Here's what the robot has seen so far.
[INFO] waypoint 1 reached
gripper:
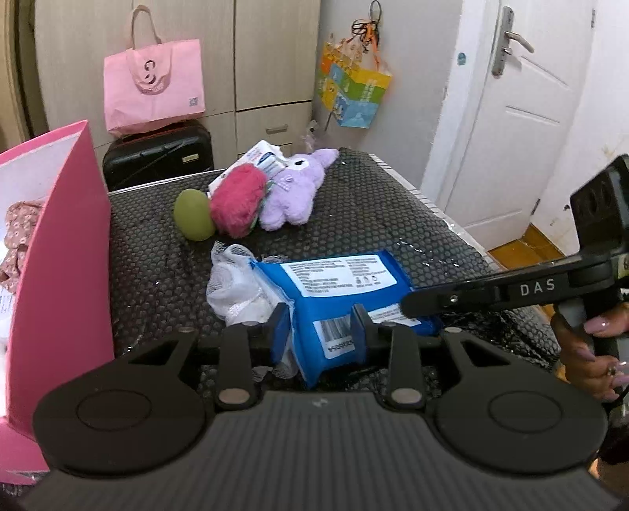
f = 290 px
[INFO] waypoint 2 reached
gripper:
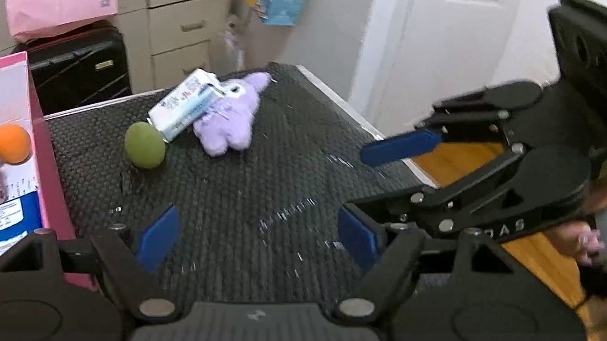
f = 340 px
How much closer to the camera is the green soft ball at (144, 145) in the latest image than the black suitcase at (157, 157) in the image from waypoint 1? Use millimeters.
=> 424 millimetres
